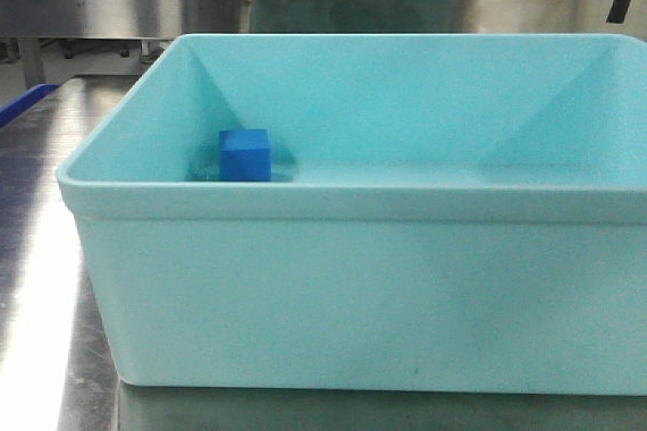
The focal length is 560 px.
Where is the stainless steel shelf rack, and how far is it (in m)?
(68, 13), 0.635 m
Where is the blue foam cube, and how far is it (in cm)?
(246, 154), 37.7 cm
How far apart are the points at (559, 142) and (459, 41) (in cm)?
11.2
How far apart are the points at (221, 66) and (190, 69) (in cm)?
2.3
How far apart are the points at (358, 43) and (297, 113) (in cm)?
6.8
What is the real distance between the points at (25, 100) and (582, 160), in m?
1.269
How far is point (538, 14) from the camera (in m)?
0.617
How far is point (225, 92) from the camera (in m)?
0.419
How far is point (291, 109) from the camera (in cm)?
42.3
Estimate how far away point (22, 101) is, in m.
1.337
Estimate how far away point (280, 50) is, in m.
0.410
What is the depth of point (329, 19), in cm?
62.6
